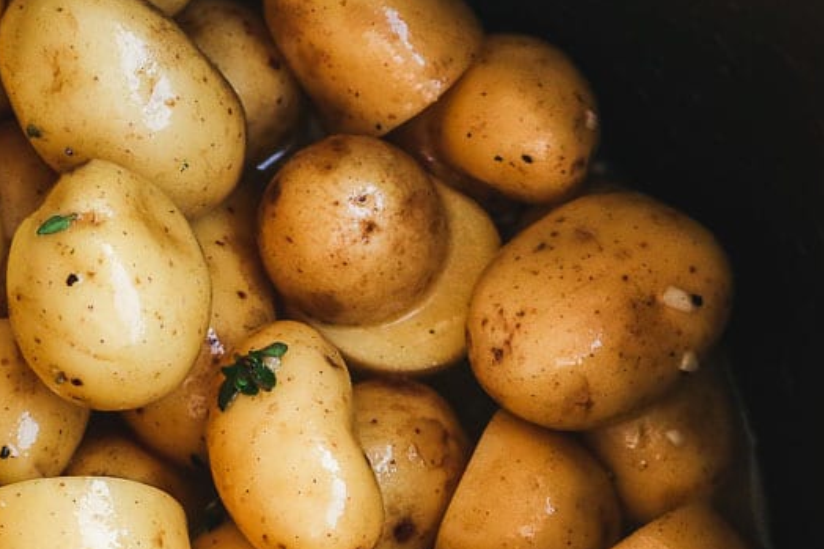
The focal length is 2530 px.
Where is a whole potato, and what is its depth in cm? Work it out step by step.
Pixel: (598, 310)
Edges: (477, 378), (716, 244)
Size in the image = sqrt((716 - 477)**2 + (378 - 244)**2) = 274 px
Real size ~ 4.7 cm
Depth = focal length * real size / size in the image = 2530 * 4.7 / 274 = 43.4 cm
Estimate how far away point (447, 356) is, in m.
0.461
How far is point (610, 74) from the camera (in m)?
0.465
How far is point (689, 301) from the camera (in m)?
0.438
